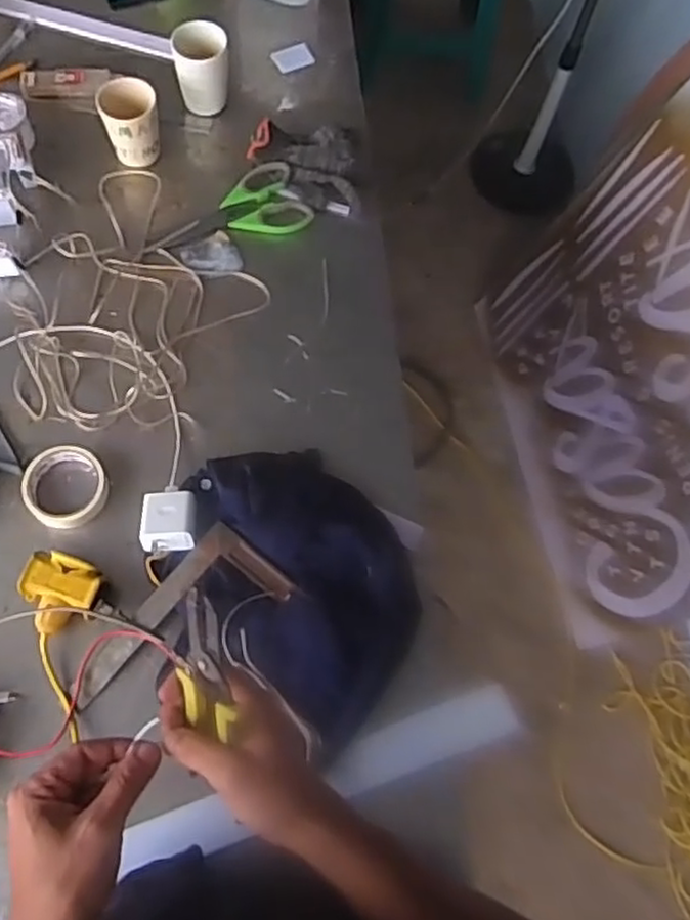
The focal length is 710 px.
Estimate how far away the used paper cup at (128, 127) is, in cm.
93.4
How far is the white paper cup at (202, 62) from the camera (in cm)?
96.7
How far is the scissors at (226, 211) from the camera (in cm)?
93.6
